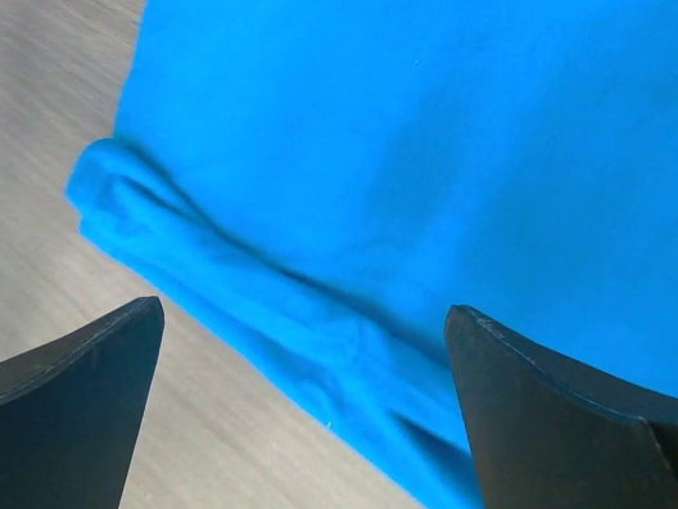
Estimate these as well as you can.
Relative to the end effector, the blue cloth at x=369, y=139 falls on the right.
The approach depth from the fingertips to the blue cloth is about 114 mm.
